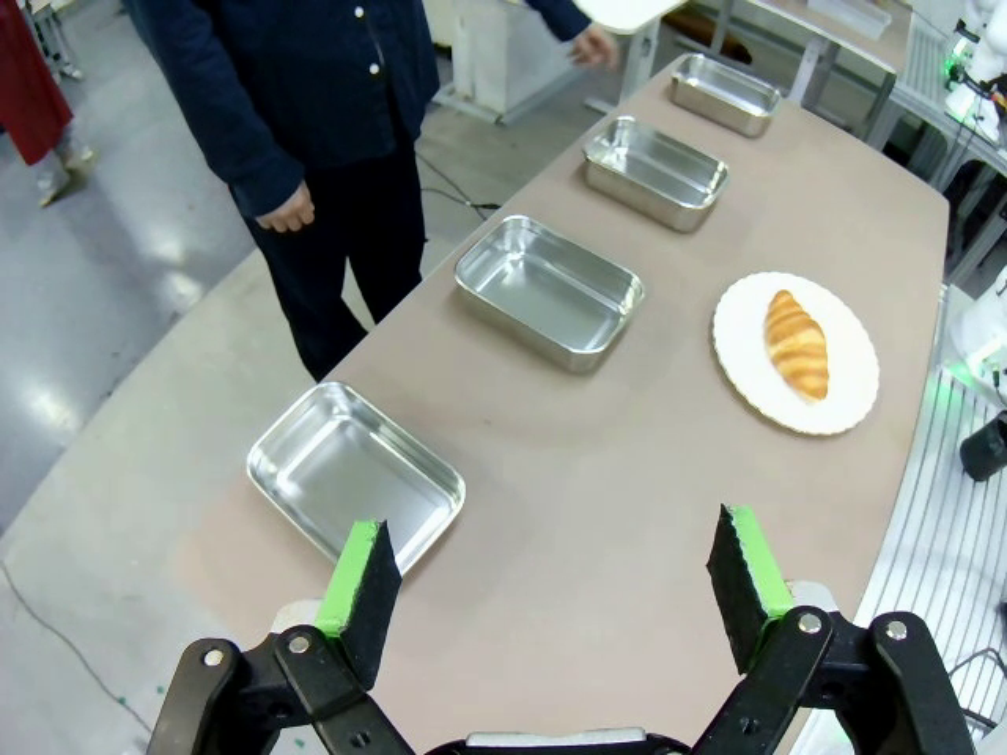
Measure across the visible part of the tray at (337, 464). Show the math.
True span: about 12.9 cm
Edges: (307, 535), (401, 428)
Apparent span = sqrt((401 - 307)^2 + (535 - 428)^2) = 142 px
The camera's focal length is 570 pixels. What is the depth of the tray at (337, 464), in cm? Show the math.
Depth = focal length * true span / apparent span = 570 * 12.9 / 142 = 51.8 cm
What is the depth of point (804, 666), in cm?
7.9
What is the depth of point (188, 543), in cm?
49.2
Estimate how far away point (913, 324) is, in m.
0.653
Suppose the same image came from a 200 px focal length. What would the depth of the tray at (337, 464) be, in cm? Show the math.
Depth = focal length * true span / apparent span = 200 * 12.9 / 142 = 18.2 cm
